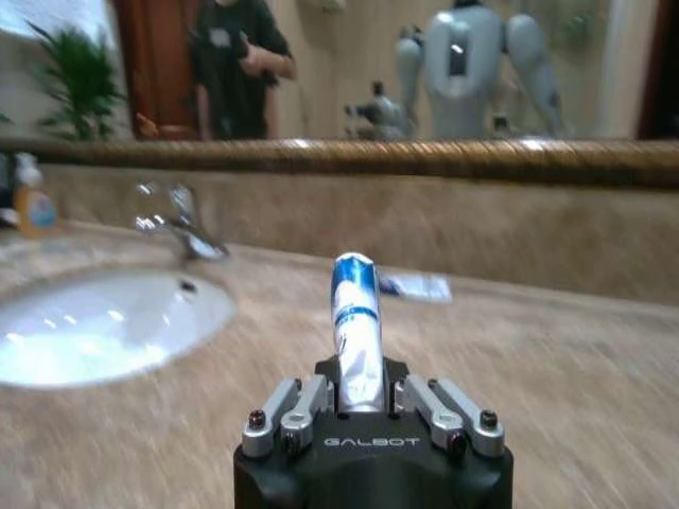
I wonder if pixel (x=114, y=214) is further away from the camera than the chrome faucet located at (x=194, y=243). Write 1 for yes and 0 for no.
1
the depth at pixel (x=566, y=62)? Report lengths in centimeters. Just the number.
224.7
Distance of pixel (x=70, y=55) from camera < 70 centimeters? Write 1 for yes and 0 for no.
0
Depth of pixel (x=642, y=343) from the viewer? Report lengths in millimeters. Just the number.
408
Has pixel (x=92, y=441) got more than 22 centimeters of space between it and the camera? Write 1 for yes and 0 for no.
1
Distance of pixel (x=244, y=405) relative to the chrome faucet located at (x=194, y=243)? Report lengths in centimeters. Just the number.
43.5
